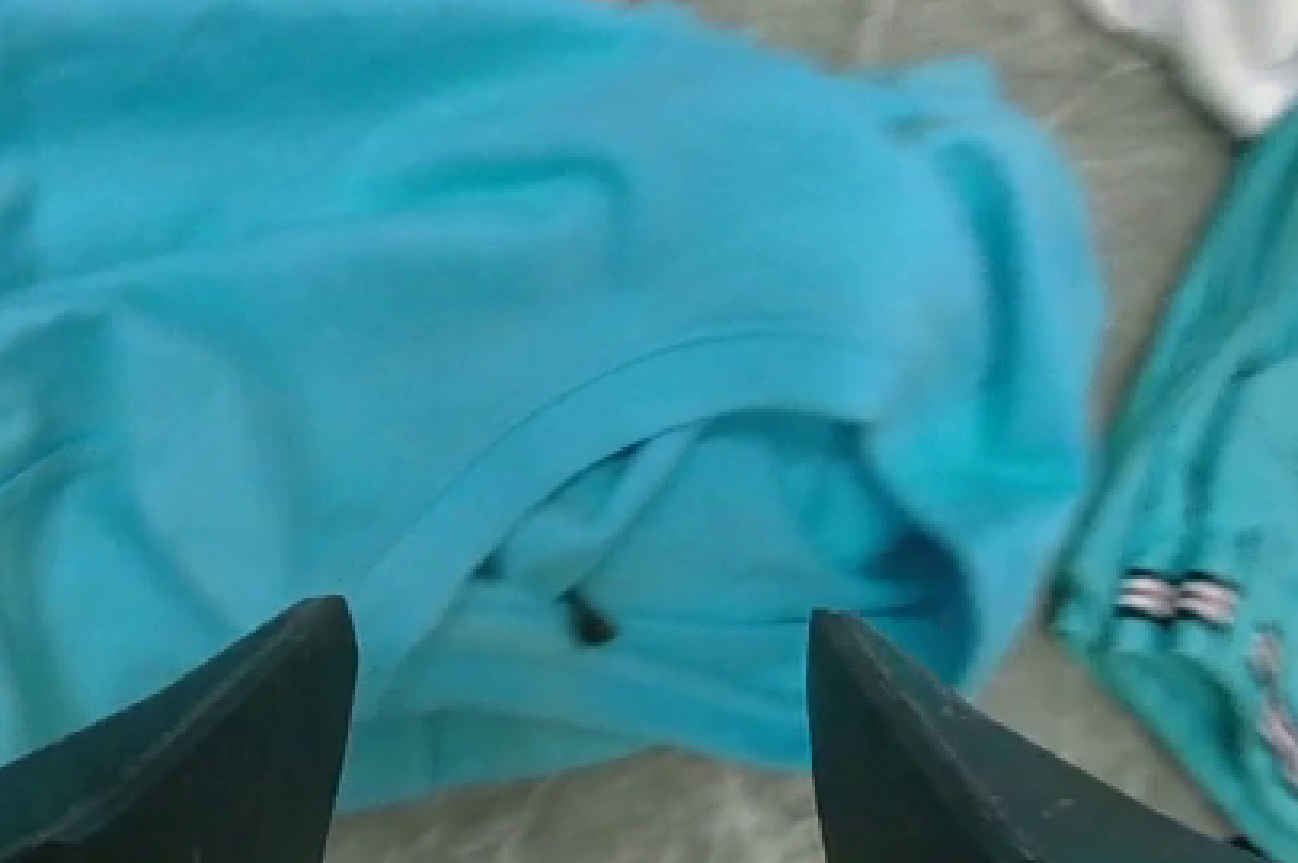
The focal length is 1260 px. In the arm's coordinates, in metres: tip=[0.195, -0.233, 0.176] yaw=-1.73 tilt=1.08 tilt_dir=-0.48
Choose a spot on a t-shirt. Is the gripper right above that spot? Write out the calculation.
T-shirt: pixel (250, 349)
Where the gripper would land: (251, 623)
Offset right in the image ≈ -0.015 m
Offset up in the image ≈ 0.052 m
Image right, in the arm's axes = (cos(yaw), sin(yaw)) = (cos(-1.73), sin(-1.73)) = (-0.159, -0.987)
Image up, in the arm's axes = (-sin(yaw), cos(yaw)) = (0.987, -0.159)
Move = offset right × image right + offset up × image up = -0.015 × (-0.159, -0.987) + 0.052 × (0.987, -0.159) = (0.054, 0.007) m
Goal = tip + move = (0.195, -0.233) + (0.054, 0.007) = (0.249, -0.226) m
Length of the move = √(0.054² + 0.007²) = 0.054 m
Lined up (within 0.02 m)? 0.054 ≥ 0.02, so no
